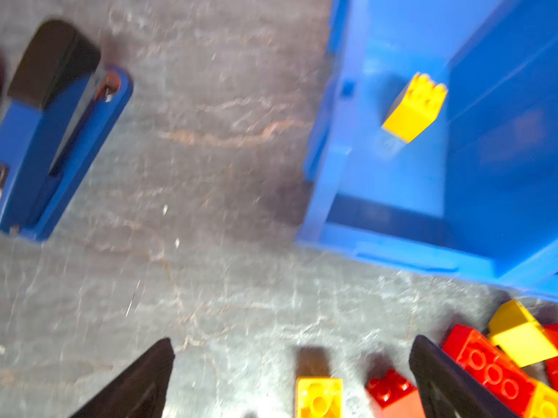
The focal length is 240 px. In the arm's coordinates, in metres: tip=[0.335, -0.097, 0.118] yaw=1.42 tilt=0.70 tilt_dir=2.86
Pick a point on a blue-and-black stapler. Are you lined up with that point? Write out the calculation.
Blue-and-black stapler: at (68, 94)
Going straight down, the gripper lands at: (274, 311)
Error right in the image: about -0.154 m
Error up in the image: about 0.148 m
Image right, in the arm's axes = (cos(yaw), sin(yaw)) = (cos(1.42), sin(1.42)) = (0.150, 0.989)
Image up, in the arm's axes = (-sin(yaw), cos(yaw)) = (-0.989, 0.150)
Move = error right * image right + error up * image up = -0.154 * (0.150, 0.989) + 0.148 * (-0.989, 0.150) = (-0.169, -0.130) m
Goal = tip + move = (0.335, -0.097) + (-0.169, -0.130) = (0.166, -0.227) m
Length of the move = sqrt((-0.169)^2 + (-0.130)^2) = 0.213 m
Lined up (within 0.02 m)? 0.213 >= 0.02, so no
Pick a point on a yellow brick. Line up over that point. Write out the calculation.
Yellow brick: at (319, 392)
Going straight down, the gripper lands at: (274, 311)
Error right in the image: about 0.032 m
Error up in the image: about -0.051 m
Image right, in the arm's axes = (cos(yaw), sin(yaw)) = (cos(1.42), sin(1.42)) = (0.150, 0.989)
Image up, in the arm's axes = (-sin(yaw), cos(yaw)) = (-0.989, 0.150)
Move = error right * image right + error up * image up = 0.032 * (0.150, 0.989) + (-0.051) * (-0.989, 0.150) = (0.055, 0.024) m
Goal = tip + move = (0.335, -0.097) + (0.055, 0.024) = (0.390, -0.073) m
Length of the move = sqrt(0.055^2 + 0.024^2) = 0.060 m
Lined up already (within 0.02 m)? 0.060 >= 0.02, so no
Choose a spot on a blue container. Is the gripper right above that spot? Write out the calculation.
Blue container: at (505, 194)
Going straight down, the gripper lands at: (274, 311)
Error right in the image: about 0.161 m
Error up in the image: about 0.079 m
Image right, in the arm's axes = (cos(yaw), sin(yaw)) = (cos(1.42), sin(1.42)) = (0.150, 0.989)
Image up, in the arm's axes = (-sin(yaw), cos(yaw)) = (-0.989, 0.150)
Move = error right * image right + error up * image up = 0.161 * (0.150, 0.989) + 0.079 * (-0.989, 0.150) = (-0.054, 0.171) m
Goal = tip + move = (0.335, -0.097) + (-0.054, 0.171) = (0.281, 0.074) m
Length of the move = sqrt((-0.054)^2 + 0.171^2) = 0.179 m
Lined up (within 0.02 m)? 0.179 >= 0.02, so no
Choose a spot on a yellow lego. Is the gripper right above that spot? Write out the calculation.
Yellow lego: at (417, 106)
Going straight down, the gripper lands at: (274, 311)
Error right in the image: about 0.117 m
Error up in the image: about 0.157 m
Image right, in the arm's axes = (cos(yaw), sin(yaw)) = (cos(1.42), sin(1.42)) = (0.150, 0.989)
Image up, in the arm's axes = (-sin(yaw), cos(yaw)) = (-0.989, 0.150)
Move = error right * image right + error up * image up = 0.117 * (0.150, 0.989) + 0.157 * (-0.989, 0.150) = (-0.138, 0.139) m
Goal = tip + move = (0.335, -0.097) + (-0.138, 0.139) = (0.197, 0.042) m
Length of the move = sqrt((-0.138)^2 + 0.139^2) = 0.196 m
Lined up (within 0.02 m)? 0.196 >= 0.02, so no
